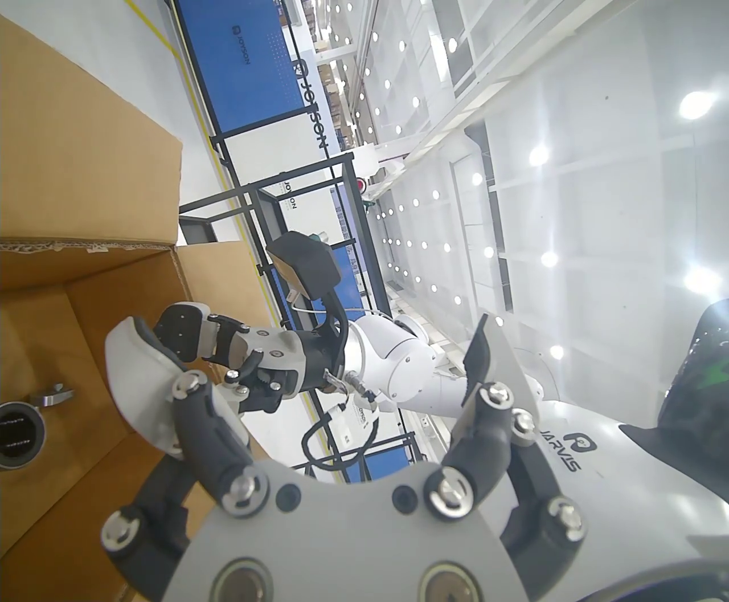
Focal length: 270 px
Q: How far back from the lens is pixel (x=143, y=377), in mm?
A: 77
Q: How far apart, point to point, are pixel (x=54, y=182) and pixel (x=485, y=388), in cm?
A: 27.1
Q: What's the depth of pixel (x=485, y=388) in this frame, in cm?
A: 8.0
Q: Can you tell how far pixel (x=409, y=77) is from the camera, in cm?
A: 464.2
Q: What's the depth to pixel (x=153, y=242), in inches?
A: 11.2
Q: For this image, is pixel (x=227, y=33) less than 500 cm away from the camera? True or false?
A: True
